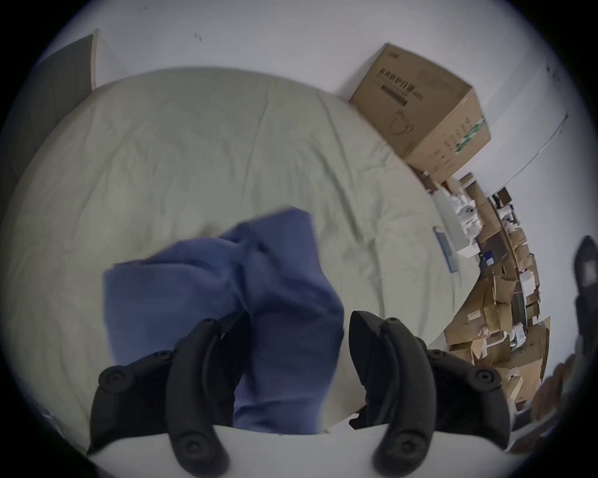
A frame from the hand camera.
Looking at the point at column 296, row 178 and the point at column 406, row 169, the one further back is the point at column 406, row 169.
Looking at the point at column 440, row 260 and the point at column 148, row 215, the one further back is the point at column 440, row 260.
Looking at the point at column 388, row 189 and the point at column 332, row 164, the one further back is the point at column 388, row 189.
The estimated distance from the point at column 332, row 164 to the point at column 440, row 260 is 40.4 cm.
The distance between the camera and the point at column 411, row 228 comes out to 38.7 cm.
